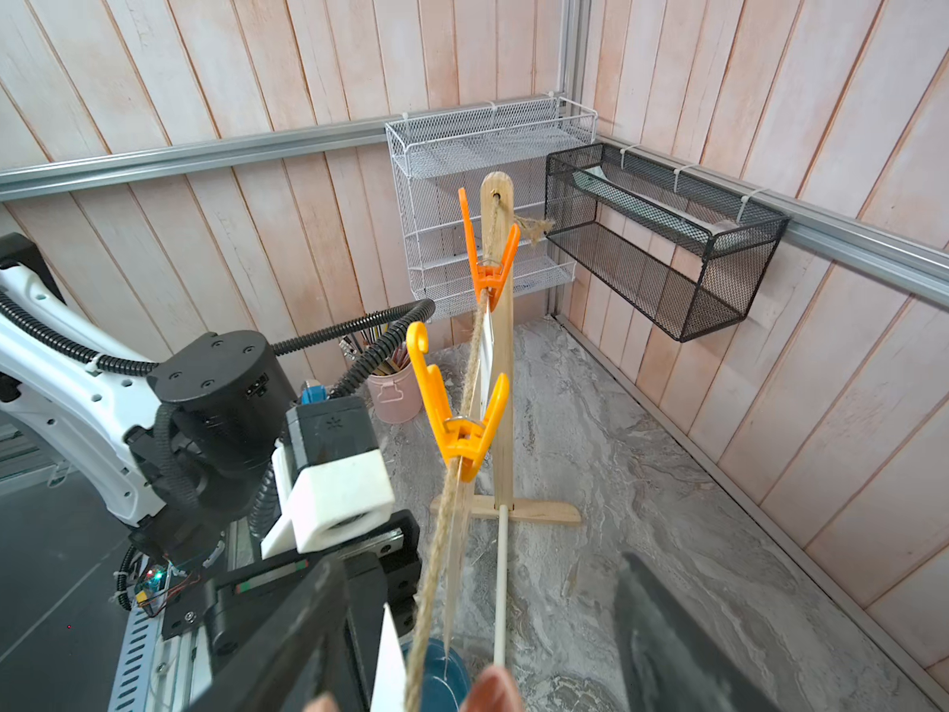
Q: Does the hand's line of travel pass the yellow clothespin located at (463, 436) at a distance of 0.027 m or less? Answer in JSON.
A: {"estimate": true}
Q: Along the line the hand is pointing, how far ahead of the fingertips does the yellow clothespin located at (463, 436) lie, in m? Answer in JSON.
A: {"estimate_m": 0.067}
